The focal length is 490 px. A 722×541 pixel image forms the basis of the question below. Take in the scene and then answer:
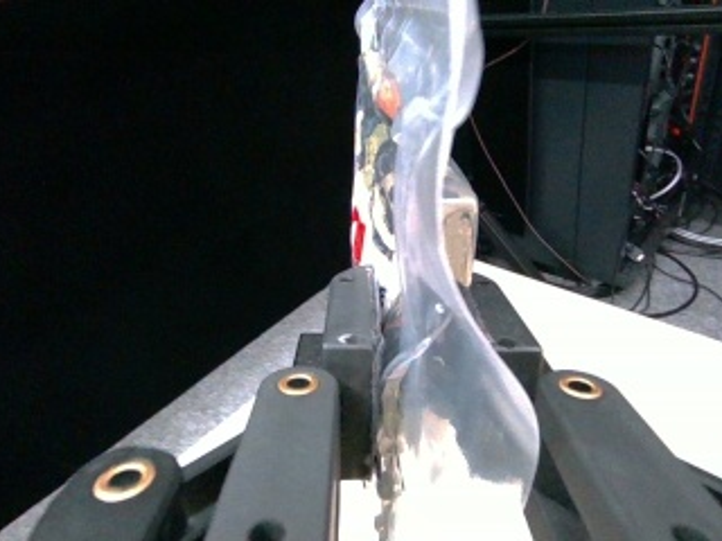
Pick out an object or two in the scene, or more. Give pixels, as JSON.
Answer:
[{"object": "bag", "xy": [420, 226]}]

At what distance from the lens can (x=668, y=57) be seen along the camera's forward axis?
1.38 meters

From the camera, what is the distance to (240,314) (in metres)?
1.06

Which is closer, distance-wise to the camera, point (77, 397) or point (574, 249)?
point (77, 397)

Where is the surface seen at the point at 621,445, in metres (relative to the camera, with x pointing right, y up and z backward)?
(0.032, -0.022, -0.061)

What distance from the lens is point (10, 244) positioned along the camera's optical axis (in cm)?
74.8

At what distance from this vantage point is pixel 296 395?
0.07 meters

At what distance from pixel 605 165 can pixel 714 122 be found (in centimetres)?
54.8

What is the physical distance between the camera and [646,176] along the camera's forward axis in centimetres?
138.0

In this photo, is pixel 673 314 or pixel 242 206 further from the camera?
pixel 673 314

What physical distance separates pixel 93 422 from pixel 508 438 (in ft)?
3.38

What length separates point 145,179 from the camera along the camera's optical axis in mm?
846

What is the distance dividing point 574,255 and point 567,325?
102.7cm

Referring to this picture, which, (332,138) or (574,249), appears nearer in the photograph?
(332,138)

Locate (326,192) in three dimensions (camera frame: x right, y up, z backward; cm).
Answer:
(-7.9, 17.5, -110.3)

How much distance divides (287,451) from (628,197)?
51.89 inches

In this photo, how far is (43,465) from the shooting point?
881 mm

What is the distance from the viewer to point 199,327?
1001 millimetres
